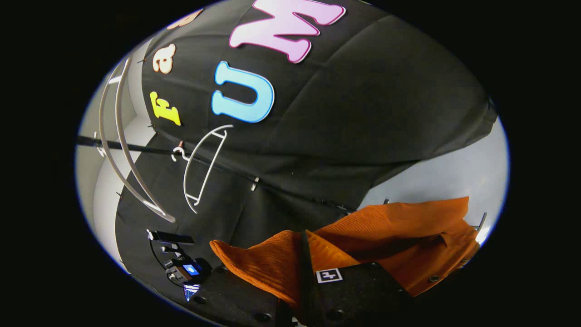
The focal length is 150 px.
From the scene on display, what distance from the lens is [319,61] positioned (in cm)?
32.7

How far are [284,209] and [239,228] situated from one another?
0.373 m

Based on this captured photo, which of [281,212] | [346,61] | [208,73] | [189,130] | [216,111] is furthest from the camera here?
[281,212]

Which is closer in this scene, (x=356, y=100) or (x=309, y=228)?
(x=356, y=100)

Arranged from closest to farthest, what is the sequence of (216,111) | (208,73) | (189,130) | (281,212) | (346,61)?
(346,61) → (208,73) → (216,111) → (189,130) → (281,212)

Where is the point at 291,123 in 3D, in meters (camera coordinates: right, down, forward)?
(-0.002, -0.211, 0.590)

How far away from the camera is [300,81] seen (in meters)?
0.410

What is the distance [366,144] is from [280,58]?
54.3 centimetres

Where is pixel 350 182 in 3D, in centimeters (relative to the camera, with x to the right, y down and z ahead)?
(41.1, 12.5, 95.6)

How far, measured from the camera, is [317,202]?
101.9 centimetres

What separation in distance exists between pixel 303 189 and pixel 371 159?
0.490 meters

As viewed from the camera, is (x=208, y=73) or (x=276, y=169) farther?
(x=276, y=169)

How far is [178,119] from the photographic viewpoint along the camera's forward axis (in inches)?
26.01

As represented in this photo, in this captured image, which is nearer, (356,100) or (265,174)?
(356,100)

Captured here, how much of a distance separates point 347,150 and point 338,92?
0.335 m

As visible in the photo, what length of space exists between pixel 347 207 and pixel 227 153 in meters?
1.005

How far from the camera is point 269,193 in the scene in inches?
39.09

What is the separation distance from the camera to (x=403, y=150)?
57.9 centimetres

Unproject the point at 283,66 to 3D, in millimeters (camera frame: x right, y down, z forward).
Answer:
(-25, -372, 366)

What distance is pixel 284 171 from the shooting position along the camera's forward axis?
0.902 metres

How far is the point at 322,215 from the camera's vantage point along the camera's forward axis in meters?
1.088

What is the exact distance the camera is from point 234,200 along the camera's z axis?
3.038 ft

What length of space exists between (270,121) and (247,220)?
0.763 metres
